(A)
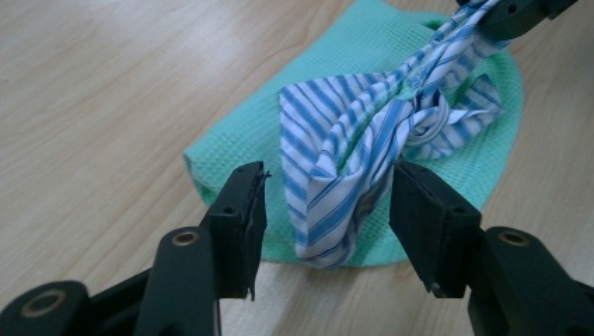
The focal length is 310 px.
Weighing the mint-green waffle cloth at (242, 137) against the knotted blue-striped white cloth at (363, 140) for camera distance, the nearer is the knotted blue-striped white cloth.
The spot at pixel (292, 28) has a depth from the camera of 214 mm.
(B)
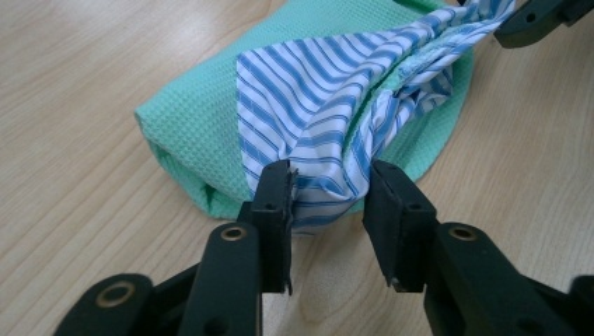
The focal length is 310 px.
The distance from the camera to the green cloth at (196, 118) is 133 mm.
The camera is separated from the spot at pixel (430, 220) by 72 mm.
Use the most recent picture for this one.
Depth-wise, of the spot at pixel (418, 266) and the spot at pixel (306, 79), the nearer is the spot at pixel (418, 266).
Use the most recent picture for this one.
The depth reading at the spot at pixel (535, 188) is 140 mm.
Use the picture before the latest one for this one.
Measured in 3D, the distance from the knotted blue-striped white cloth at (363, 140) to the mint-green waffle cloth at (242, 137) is 57 mm.
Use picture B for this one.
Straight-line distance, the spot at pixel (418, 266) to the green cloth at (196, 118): 105 mm.
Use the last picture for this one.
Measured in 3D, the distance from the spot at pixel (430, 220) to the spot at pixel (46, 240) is 166 mm.
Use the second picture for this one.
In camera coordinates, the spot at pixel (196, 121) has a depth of 133 mm.
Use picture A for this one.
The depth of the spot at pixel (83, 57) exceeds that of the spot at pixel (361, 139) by 113 mm.
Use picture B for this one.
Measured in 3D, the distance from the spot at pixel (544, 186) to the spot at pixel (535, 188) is 4 mm.
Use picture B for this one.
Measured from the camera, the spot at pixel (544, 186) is 140 mm away.
